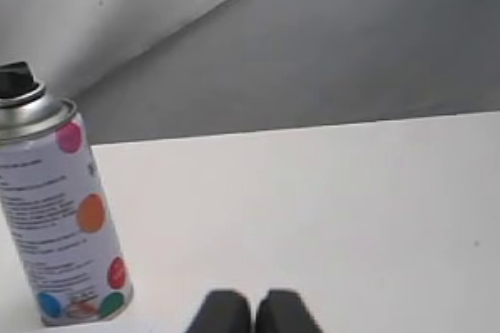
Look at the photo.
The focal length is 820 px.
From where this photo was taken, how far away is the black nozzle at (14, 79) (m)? 0.462
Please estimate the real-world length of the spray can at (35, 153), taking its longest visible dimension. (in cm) 16.1
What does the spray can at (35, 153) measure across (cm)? 5.7
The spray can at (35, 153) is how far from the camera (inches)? 18.0
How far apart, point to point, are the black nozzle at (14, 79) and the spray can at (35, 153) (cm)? 4.4
